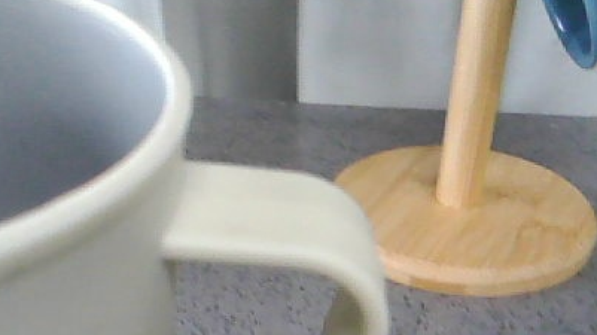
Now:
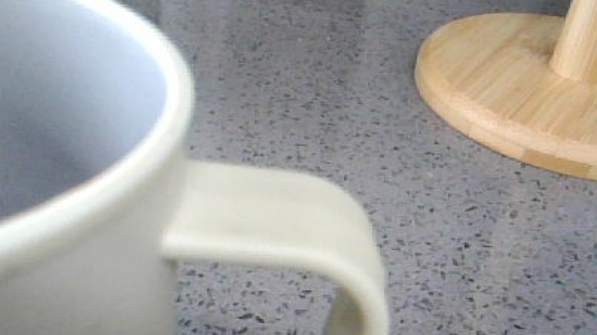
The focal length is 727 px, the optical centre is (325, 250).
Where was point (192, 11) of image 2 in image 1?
hidden
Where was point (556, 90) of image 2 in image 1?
[438, 218]
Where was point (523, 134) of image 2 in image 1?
[406, 264]
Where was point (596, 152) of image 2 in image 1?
[468, 273]
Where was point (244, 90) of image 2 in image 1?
hidden
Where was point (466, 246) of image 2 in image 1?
out of view
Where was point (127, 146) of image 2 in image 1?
moved
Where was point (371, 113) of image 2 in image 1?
hidden
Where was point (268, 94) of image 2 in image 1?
hidden
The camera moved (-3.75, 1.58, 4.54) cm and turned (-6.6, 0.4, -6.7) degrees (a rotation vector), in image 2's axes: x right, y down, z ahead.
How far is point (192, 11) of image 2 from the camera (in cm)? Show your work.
Match in image 1: hidden, so can't triangulate
Estimated depth ≈ 34.2 cm
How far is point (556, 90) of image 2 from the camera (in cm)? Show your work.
Match in image 1: (438, 218)
Lens distortion: small
With the camera's turn undone = (438, 218) rotated by (6.6, -0.4, 6.7) degrees = (442, 147)
Parallax in x = 442 - 556 = -114 px
Pixels from centre = 442 - 325 = 117 px
Depth = (focal length * move right - pixels from centre * move ahead) / parallax = (727 * (-3.75) - 117 * 4.54) / (-114) = (-2726.25 - 531.18) / (-114) = -3257.43 / (-114) = 28.6 cm
